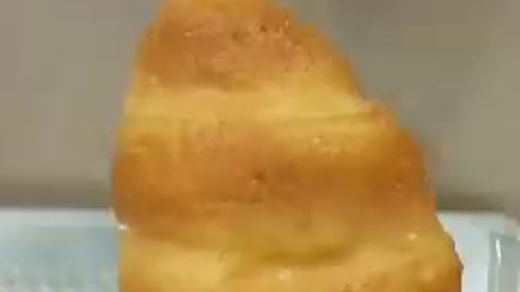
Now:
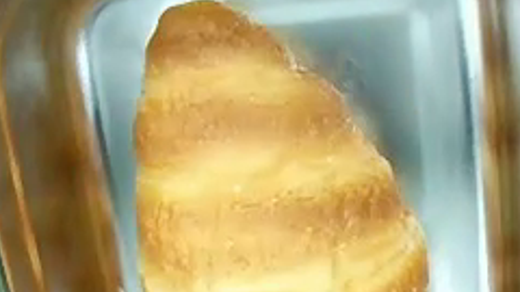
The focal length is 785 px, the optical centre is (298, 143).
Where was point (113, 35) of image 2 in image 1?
out of view
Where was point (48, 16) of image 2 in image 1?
out of view
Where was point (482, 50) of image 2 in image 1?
out of view
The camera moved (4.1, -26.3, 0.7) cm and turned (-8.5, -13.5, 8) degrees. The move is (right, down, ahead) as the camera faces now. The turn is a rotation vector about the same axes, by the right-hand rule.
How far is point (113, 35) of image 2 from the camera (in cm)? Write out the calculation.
Same point in image 1: out of view, so can't triangulate
Estimated depth: about 19.5 cm
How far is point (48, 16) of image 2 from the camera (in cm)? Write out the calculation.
Same point in image 1: out of view, so can't triangulate
Estimated depth: about 17.4 cm
